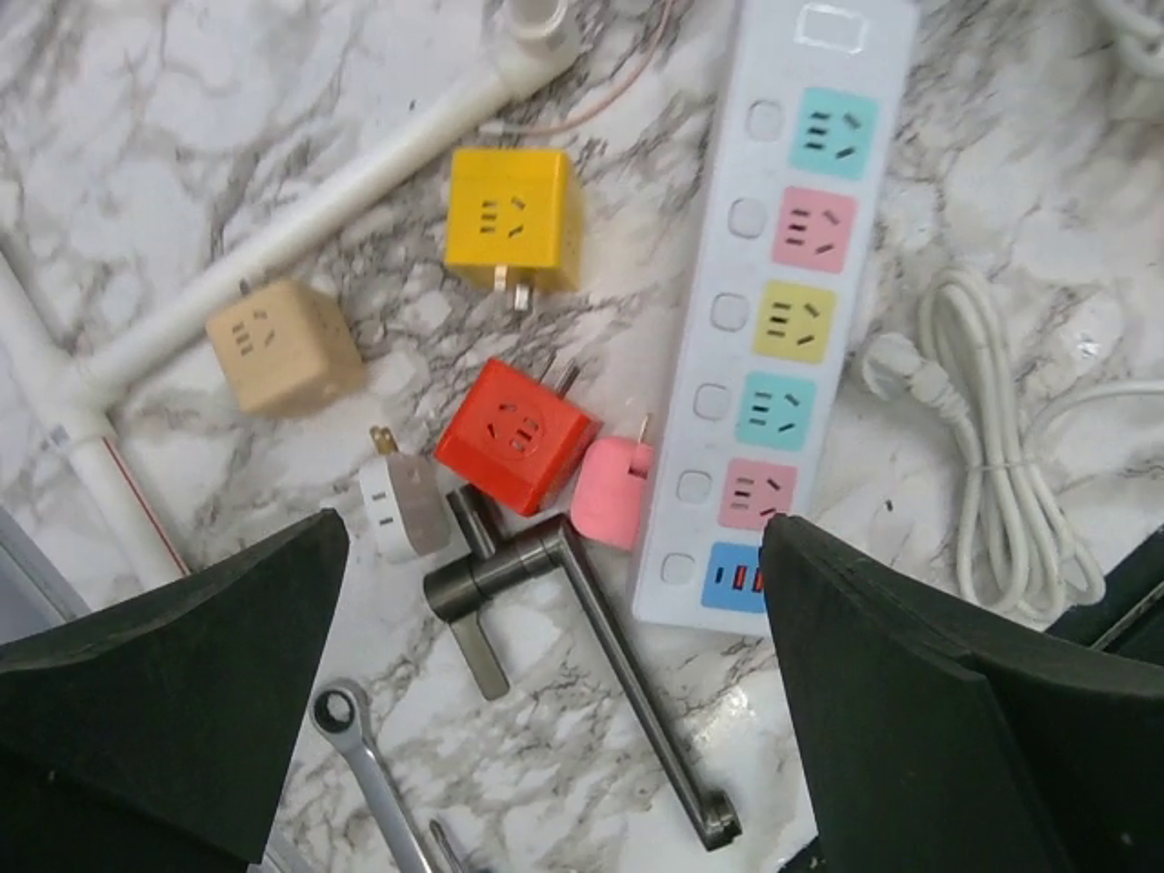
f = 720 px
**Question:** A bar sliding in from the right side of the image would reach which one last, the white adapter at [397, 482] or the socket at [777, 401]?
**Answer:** the white adapter

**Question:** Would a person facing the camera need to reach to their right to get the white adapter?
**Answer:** yes

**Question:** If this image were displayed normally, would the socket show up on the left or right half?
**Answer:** right

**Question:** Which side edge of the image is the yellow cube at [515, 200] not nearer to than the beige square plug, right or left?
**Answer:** left

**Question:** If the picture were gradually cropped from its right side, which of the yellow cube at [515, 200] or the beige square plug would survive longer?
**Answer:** the beige square plug

